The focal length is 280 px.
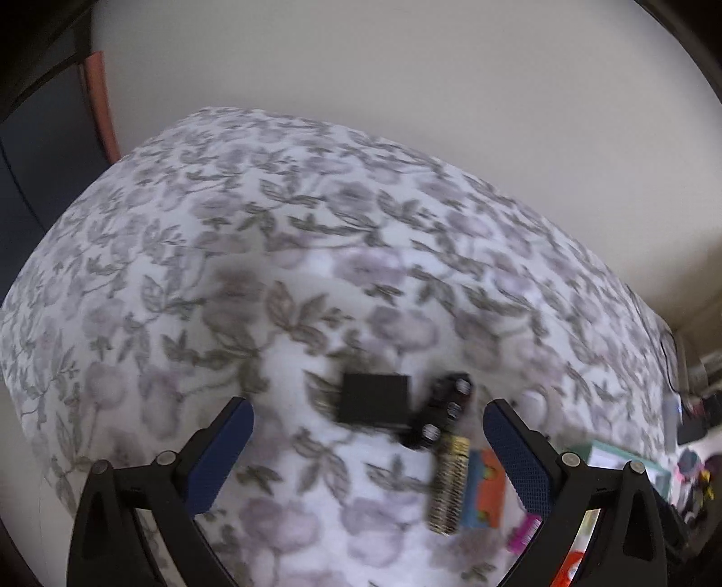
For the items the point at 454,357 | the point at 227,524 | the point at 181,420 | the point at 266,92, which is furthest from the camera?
the point at 266,92

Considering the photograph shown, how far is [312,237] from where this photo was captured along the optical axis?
27.8cm

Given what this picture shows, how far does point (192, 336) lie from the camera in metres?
0.210

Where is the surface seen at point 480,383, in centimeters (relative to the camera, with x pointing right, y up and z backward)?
(10.4, -6.0, -23.2)

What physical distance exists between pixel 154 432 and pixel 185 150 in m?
0.443

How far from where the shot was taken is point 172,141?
357mm

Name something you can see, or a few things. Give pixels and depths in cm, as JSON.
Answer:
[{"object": "gold comb", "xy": [447, 483], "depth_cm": 17.2}, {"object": "floral bedspread", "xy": [280, 253], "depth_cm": 26.1}, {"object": "black box", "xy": [375, 402], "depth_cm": 18.5}, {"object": "orange block", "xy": [485, 488], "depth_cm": 17.1}, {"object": "dark toy car", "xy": [445, 409], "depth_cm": 18.7}]

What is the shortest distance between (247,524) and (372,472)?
10.6 centimetres

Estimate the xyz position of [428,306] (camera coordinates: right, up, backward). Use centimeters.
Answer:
(5.9, 1.0, -26.1)

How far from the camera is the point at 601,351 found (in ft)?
0.893

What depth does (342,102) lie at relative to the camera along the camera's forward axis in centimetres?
38.6

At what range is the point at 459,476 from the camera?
0.571 feet

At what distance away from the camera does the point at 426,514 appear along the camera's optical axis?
0.174 m

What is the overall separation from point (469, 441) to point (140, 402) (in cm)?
28.6

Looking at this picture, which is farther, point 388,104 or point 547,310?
point 388,104

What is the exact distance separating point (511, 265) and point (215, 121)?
0.598 metres

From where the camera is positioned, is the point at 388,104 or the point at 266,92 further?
the point at 266,92

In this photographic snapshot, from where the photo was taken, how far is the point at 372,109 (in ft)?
1.251
